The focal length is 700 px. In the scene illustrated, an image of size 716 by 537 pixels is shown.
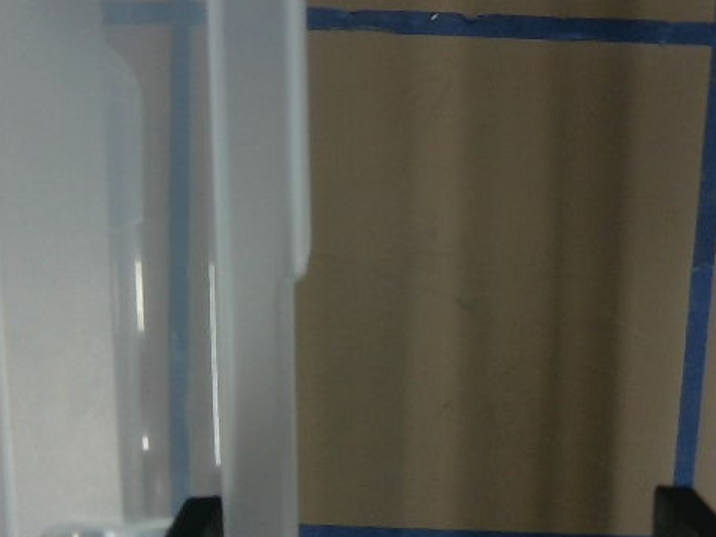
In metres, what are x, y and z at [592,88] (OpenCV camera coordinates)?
(0.104, -0.080, 0.305)

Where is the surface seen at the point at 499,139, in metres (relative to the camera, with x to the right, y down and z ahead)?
(0.063, -0.058, 0.310)

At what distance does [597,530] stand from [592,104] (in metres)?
0.20

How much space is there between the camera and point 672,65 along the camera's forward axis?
0.992 feet

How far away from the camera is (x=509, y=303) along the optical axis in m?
0.32

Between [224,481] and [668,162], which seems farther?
[668,162]

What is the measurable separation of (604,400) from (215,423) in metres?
0.18

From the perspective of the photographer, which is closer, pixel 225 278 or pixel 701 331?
pixel 225 278

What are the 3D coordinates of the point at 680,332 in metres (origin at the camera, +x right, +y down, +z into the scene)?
(0.149, 0.030, 0.320)

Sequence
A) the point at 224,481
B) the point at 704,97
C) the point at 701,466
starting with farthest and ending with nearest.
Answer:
the point at 701,466, the point at 704,97, the point at 224,481

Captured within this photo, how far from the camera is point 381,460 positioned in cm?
33.4

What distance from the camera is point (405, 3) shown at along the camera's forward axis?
0.30 meters

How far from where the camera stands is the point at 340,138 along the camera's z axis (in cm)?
31.2

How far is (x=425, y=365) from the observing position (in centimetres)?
32.7

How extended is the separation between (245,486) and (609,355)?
19.6 centimetres

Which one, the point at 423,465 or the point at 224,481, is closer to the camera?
the point at 224,481

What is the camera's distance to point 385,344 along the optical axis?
32.6 cm

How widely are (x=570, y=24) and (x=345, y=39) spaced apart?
99mm

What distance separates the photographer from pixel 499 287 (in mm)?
320

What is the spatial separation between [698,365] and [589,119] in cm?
12.5

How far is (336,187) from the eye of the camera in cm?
31.6

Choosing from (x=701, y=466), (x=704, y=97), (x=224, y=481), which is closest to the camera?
(x=224, y=481)

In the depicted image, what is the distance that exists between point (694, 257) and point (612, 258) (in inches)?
1.46
